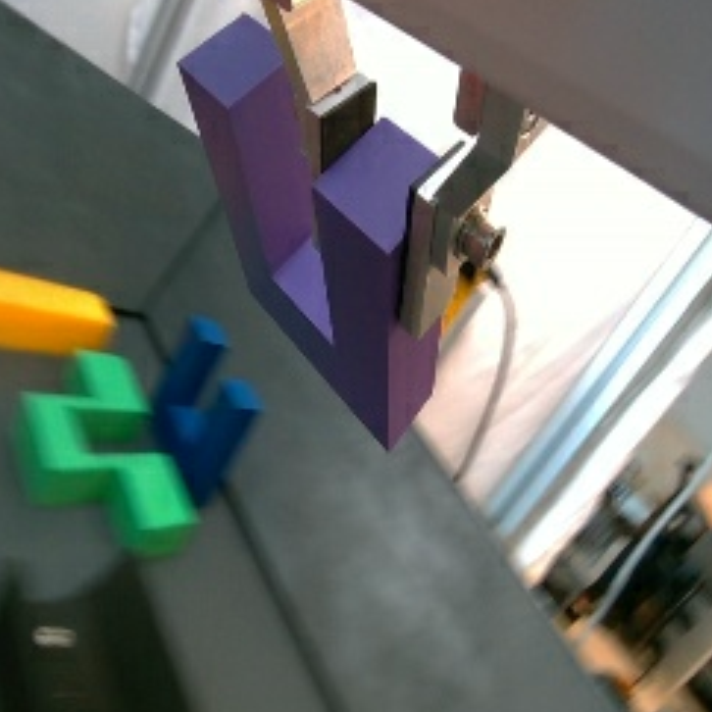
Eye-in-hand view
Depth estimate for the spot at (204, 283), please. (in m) Estimated at 0.607 m.
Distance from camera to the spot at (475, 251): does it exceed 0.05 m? yes
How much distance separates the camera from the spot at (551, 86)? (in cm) Its depth is about 6.9 cm.
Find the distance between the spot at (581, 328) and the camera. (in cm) Estimated at 57.5 cm.
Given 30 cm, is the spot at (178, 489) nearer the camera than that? no
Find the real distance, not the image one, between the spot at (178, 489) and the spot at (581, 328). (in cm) Straight line: 48.4 cm.
